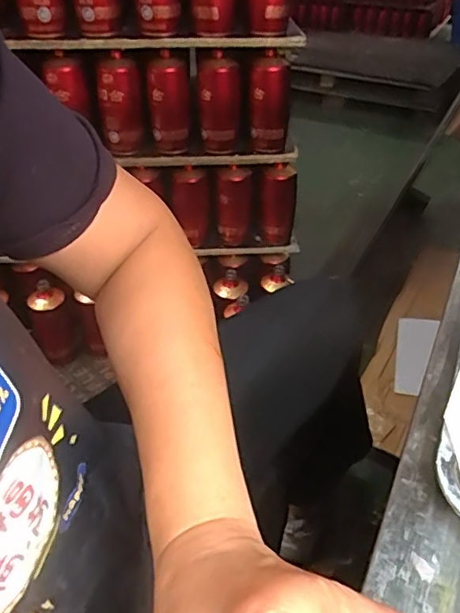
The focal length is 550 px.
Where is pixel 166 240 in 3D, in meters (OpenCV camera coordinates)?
(-0.043, -0.046, 0.373)

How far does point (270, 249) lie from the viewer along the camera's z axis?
1.253 m

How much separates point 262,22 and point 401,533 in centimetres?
90.6

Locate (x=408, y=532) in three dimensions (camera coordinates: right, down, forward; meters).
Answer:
(0.101, 0.127, 0.313)

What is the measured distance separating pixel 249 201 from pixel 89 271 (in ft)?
2.824

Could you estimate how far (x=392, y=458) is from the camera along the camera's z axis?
3.413 ft

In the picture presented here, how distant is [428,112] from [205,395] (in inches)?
103.37

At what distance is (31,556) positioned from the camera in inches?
10.42

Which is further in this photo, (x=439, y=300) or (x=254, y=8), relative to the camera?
(x=439, y=300)

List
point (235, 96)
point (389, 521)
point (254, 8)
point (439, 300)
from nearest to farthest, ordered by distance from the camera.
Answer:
1. point (389, 521)
2. point (254, 8)
3. point (235, 96)
4. point (439, 300)

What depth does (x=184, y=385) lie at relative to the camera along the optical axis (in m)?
0.311

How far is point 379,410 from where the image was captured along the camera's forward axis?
1.152m

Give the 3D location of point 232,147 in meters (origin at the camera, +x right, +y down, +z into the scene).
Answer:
(0.006, -0.324, 1.094)

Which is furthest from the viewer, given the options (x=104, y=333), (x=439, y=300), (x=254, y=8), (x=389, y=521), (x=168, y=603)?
(x=439, y=300)

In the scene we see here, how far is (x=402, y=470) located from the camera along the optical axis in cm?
34.6

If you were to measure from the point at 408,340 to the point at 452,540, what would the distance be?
0.962 meters

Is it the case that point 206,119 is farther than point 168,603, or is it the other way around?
point 206,119

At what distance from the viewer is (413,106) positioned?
2640 mm

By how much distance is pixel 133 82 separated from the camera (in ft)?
3.375

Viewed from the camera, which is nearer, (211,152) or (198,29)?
(198,29)

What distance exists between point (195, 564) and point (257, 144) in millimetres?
966

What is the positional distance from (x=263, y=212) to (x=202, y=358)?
911 millimetres

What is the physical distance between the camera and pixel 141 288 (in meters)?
0.346
